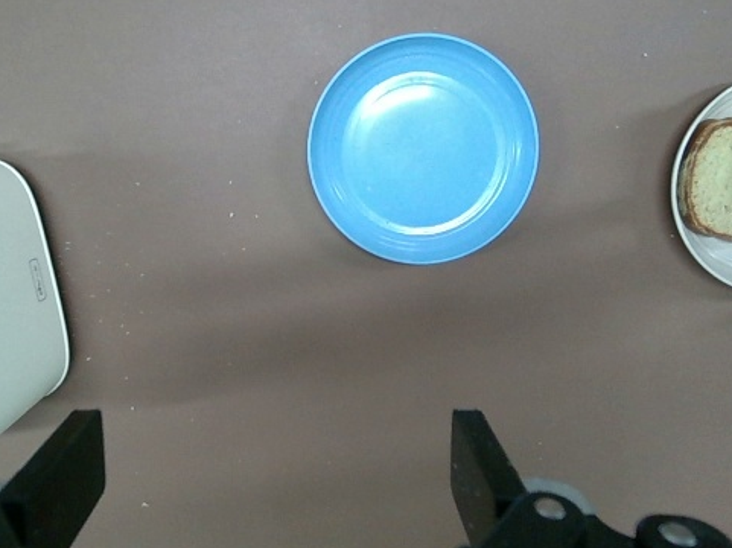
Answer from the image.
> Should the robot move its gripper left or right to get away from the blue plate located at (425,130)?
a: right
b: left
b: left
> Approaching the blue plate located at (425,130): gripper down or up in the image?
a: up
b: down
a: up
